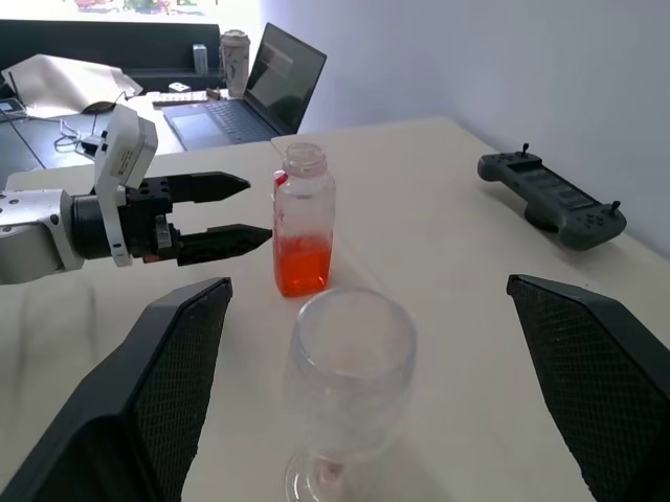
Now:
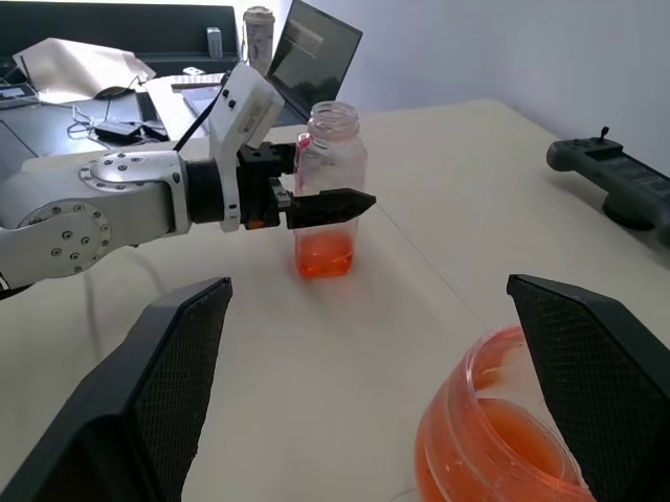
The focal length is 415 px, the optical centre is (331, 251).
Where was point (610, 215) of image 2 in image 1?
[531, 221]
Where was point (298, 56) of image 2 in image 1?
[272, 76]
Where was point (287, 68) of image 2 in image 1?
[262, 87]
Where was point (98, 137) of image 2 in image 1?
[85, 150]
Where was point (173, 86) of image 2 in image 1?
[154, 103]
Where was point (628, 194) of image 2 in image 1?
[539, 201]
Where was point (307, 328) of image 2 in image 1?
[249, 315]
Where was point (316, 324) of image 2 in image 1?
[257, 312]
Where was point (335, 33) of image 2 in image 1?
[303, 56]
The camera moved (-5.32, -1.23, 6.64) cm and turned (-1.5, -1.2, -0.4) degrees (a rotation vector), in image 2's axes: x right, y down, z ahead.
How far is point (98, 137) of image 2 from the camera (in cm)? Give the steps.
Match in image 1: (85, 150)
Lens distortion: small
With the camera's turn undone = (85, 150) rotated by (1.5, 1.2, 0.4) degrees = (96, 138)
Shift in x = 96 − 98 = -2 px, too small to triangulate
Depth by eye ≈ 171.3 cm
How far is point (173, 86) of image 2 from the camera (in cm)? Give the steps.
Match in image 1: (154, 103)
Lens distortion: small
With the camera's turn undone = (154, 103) rotated by (1.5, 1.2, 0.4) degrees = (164, 91)
Shift in x = 164 − 173 = -9 px, too small to triangulate
Depth by eye ≈ 109.7 cm
